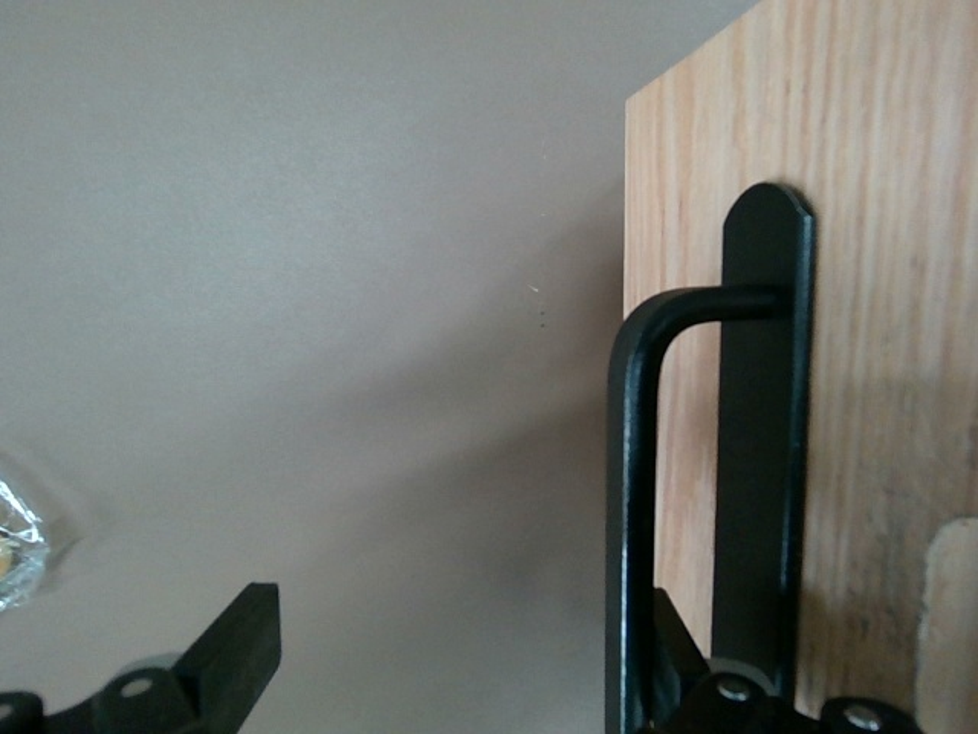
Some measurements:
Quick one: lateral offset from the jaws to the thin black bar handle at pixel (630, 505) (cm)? Something like 4.0 cm to the right.
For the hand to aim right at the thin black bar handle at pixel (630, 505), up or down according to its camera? Go up to aim at the thin black bar handle at pixel (630, 505).
